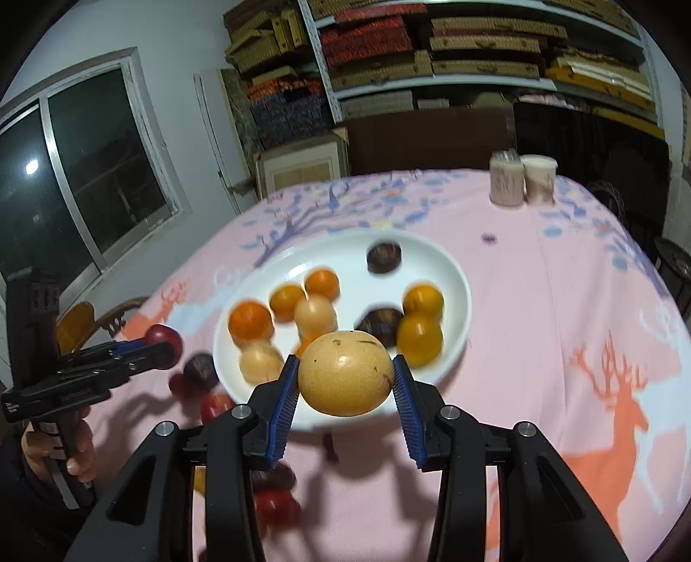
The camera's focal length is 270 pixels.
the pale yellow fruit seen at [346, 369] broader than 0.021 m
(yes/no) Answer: yes
